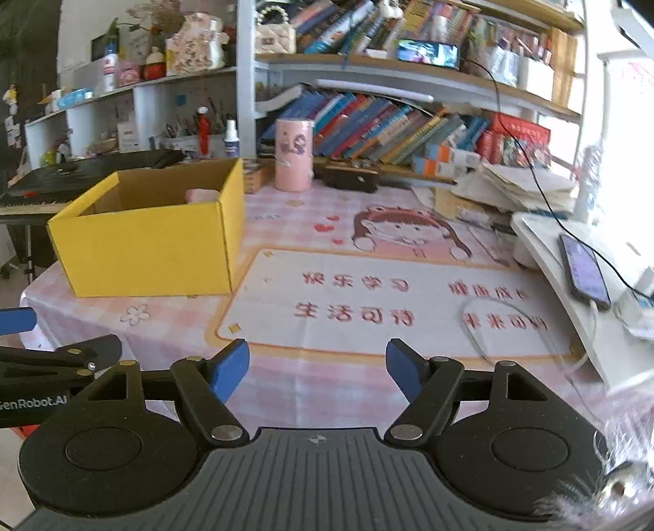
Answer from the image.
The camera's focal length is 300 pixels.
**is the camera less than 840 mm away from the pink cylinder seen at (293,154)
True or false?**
True.

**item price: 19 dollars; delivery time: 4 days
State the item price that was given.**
19 dollars

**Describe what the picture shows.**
A black robot gripper with blue tips faces a desk with a pink checked cover, an open yellow box, a pink tumbler and a phone, with shelves full of books behind.

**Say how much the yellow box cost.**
I can't tell what the yellow box cost from the photo.

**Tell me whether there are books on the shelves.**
Yes, the shelves hold many books.

